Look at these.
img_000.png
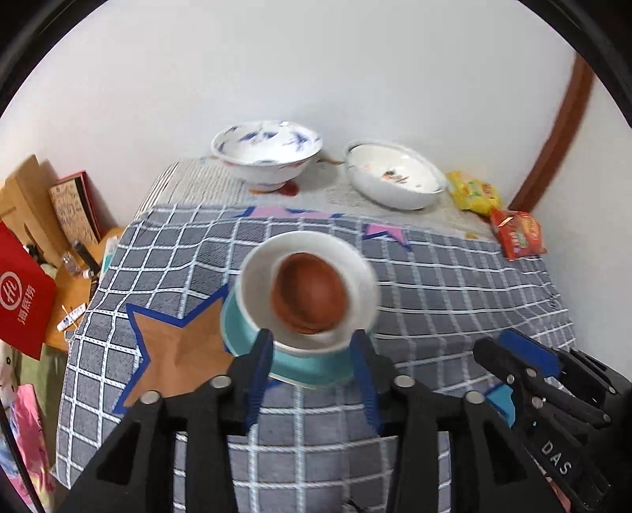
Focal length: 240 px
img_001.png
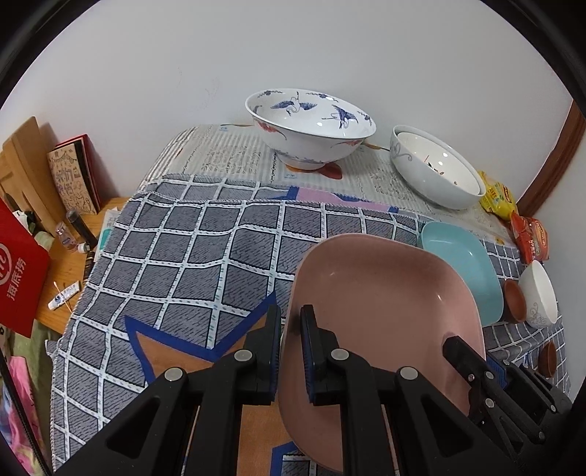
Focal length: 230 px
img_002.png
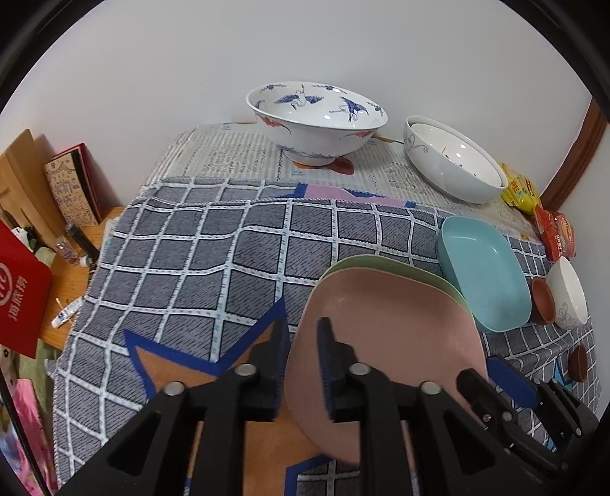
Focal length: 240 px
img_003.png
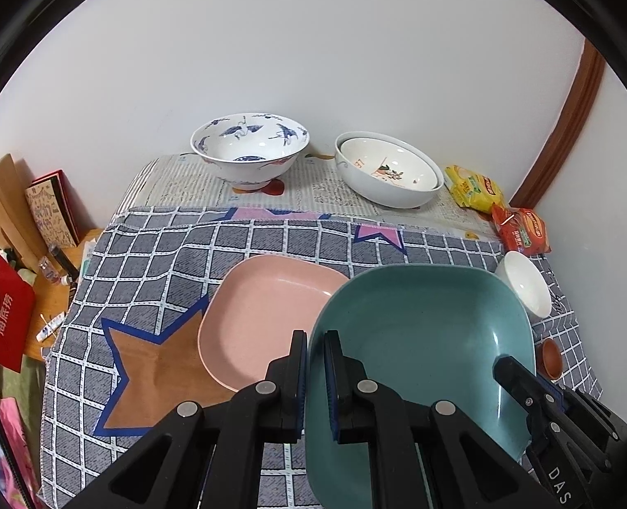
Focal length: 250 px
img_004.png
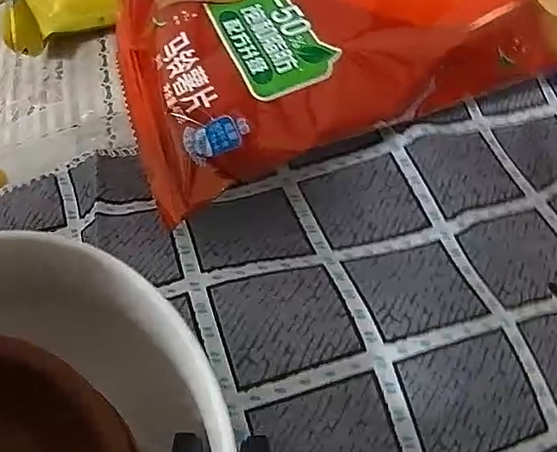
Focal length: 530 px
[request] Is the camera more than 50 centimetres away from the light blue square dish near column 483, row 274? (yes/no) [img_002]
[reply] No.
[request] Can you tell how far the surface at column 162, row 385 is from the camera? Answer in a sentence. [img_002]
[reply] Seen from the camera, the surface at column 162, row 385 lies at a depth of 12.1 centimetres.
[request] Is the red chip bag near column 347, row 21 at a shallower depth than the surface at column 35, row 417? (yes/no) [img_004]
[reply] No.
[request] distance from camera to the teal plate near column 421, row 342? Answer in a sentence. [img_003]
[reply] The camera is separated from the teal plate near column 421, row 342 by 13.4 centimetres.
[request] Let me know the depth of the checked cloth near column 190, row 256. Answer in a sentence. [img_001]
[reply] The image puts the checked cloth near column 190, row 256 at a depth of 19.1 centimetres.
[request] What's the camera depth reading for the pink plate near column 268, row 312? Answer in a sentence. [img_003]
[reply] The distance between the lens and the pink plate near column 268, row 312 is 25.2 centimetres.
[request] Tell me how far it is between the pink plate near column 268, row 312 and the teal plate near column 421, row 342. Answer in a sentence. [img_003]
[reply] From the pink plate near column 268, row 312 to the teal plate near column 421, row 342 it is 16.2 centimetres.
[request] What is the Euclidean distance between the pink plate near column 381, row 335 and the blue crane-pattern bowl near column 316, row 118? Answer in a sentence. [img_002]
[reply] The straight-line distance between the pink plate near column 381, row 335 and the blue crane-pattern bowl near column 316, row 118 is 32.8 centimetres.
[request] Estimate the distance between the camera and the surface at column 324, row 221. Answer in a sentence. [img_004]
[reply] Looking through the camera, the surface at column 324, row 221 is about 18.2 centimetres away.
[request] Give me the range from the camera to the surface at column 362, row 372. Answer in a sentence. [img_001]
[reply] Looking through the camera, the surface at column 362, row 372 is about 6.7 centimetres away.
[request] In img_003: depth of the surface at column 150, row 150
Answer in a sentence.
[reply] Measured from the camera, the surface at column 150, row 150 is 41.2 centimetres away.
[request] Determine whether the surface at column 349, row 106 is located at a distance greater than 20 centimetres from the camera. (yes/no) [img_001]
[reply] Yes.
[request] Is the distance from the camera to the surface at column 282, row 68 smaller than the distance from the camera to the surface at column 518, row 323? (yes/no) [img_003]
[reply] No.
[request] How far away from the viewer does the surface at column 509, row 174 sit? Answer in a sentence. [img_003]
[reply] The surface at column 509, row 174 lies at roughly 54.1 centimetres from the camera.
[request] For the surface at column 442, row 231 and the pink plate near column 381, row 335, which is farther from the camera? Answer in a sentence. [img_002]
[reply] Of the two, the surface at column 442, row 231 and the pink plate near column 381, row 335, the farther is the surface at column 442, row 231.
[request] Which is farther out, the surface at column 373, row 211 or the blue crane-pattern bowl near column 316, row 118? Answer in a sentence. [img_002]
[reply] Between the blue crane-pattern bowl near column 316, row 118 and the surface at column 373, row 211, the one that lies farther from the camera is the blue crane-pattern bowl near column 316, row 118.
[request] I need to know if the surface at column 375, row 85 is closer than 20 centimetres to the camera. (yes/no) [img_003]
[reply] No.
